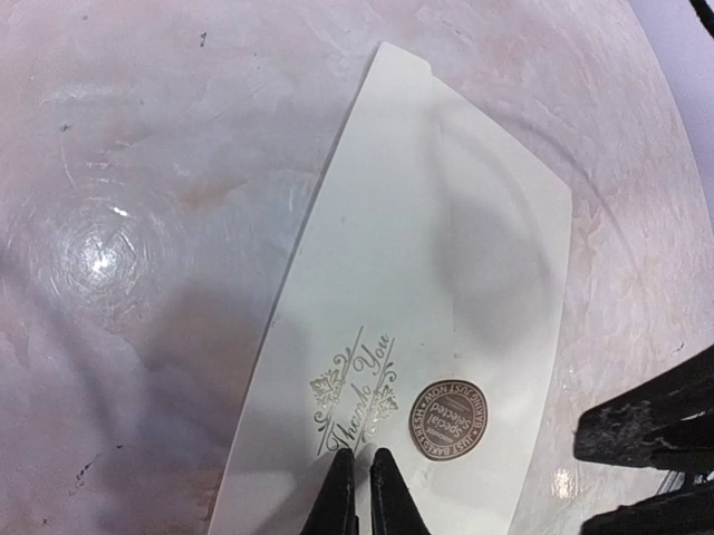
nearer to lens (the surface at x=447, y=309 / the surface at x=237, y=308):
the surface at x=237, y=308
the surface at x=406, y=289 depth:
11cm
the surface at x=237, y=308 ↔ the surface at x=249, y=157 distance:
4cm
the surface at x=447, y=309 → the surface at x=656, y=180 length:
26cm
